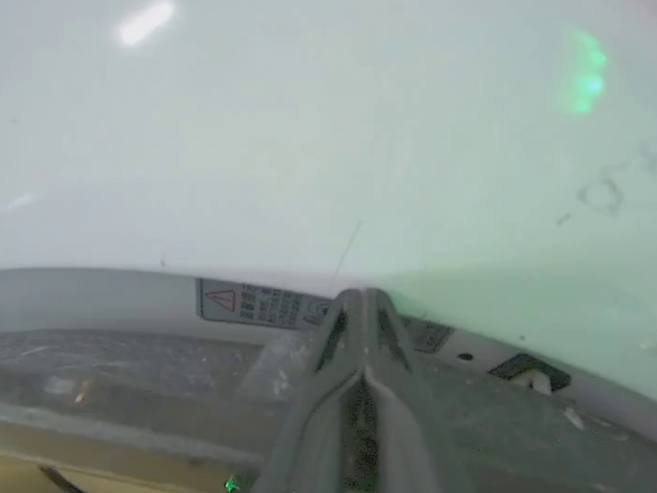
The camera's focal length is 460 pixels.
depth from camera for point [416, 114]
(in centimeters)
6.9 cm
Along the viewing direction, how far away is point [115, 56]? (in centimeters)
7.2 cm
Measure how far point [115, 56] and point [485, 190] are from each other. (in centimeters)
6.2 cm
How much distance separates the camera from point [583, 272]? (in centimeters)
8.4 cm
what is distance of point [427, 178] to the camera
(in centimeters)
7.7 cm
